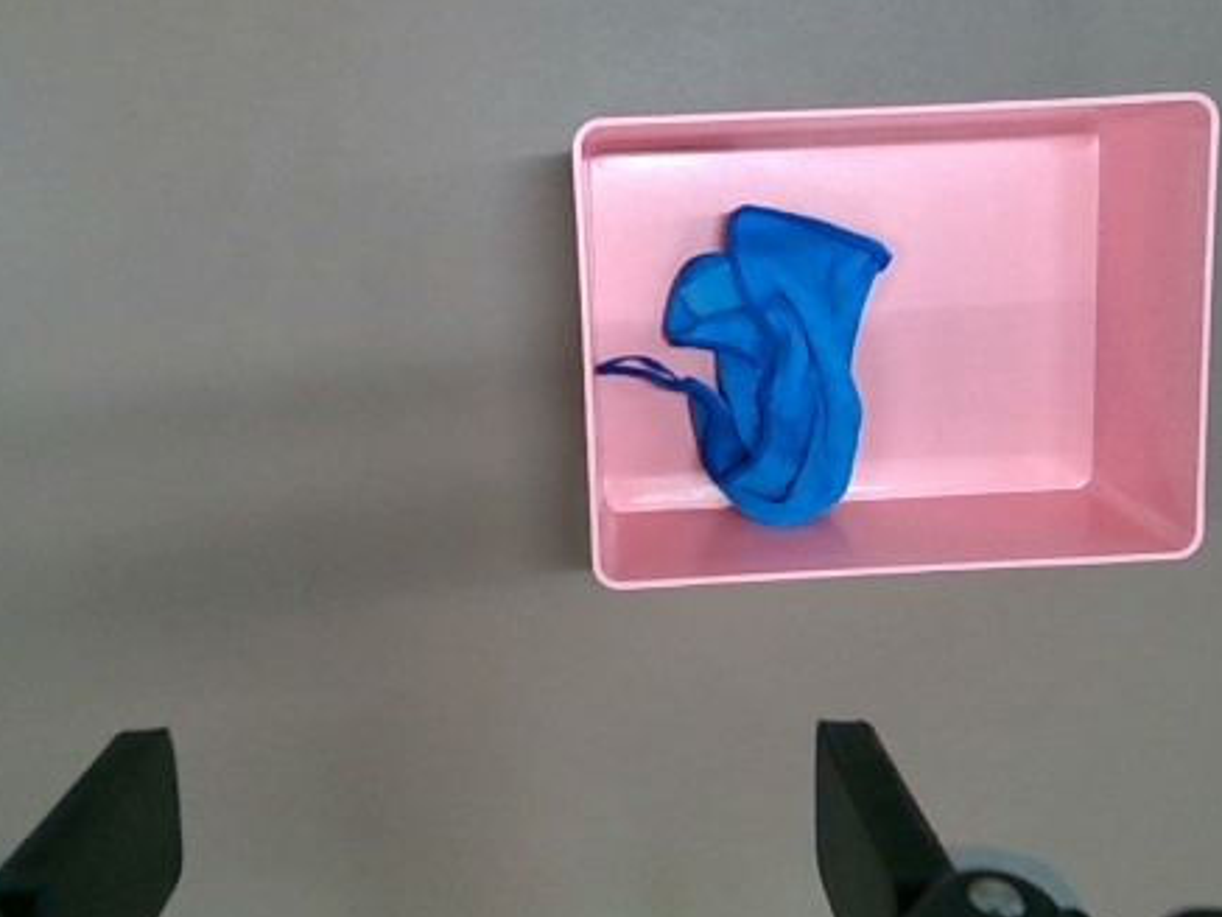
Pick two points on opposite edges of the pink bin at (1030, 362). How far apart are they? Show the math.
Real span ≈ 33.6 cm
Edges: (585, 355), (1205, 328)
Span in the image = √((1205 − 585)² + (355 − 328)²) = 621 px
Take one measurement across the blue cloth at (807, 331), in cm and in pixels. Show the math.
Real span ≈ 15.8 cm
Edges: (700, 446), (886, 249)
Span in the image = √((886 − 700)² + (446 − 249)²) = 271 px
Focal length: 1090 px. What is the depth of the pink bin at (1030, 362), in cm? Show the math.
Distance = focal length × real span ÷ span in the image = 1090 × 33.6 ÷ 621 = 59.0 cm
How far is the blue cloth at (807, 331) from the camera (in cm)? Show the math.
Distance = focal length × real span ÷ span in the image = 1090 × 15.8 ÷ 271 = 63.5 cm
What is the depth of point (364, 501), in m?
0.659
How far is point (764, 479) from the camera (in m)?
0.621
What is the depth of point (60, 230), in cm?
63.3
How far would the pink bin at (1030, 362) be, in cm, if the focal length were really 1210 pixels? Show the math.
Distance = focal length × real span ÷ span in the image = 1210 × 33.6 ÷ 621 = 65.5 cm
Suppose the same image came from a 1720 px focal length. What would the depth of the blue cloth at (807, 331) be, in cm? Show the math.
Distance = focal length × real span ÷ span in the image = 1720 × 15.8 ÷ 271 = 100.3 cm
